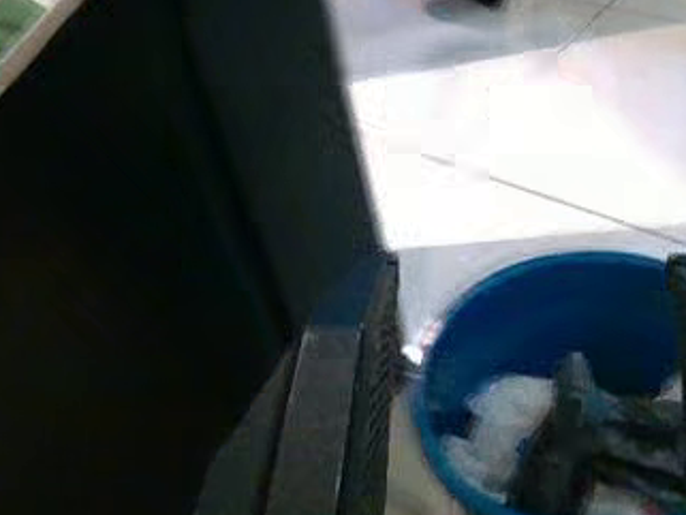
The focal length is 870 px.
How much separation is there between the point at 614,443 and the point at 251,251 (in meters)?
0.34

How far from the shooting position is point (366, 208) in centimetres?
84.9

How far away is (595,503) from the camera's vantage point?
70.1 centimetres

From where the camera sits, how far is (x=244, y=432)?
0.270ft

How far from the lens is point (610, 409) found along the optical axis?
73.5cm

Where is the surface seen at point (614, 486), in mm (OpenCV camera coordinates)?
(221, 186, 702)

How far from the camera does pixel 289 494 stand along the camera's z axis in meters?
0.08

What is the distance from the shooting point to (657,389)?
77.2 cm

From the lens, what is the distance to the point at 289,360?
88 mm

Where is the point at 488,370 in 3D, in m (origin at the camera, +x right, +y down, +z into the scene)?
(0.132, 0.102, 0.786)

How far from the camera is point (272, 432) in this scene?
82 millimetres

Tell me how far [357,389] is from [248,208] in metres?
0.63

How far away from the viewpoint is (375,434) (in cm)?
9.1

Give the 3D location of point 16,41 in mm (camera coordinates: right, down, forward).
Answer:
(-91, -61, 250)

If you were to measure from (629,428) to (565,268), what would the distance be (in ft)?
0.47
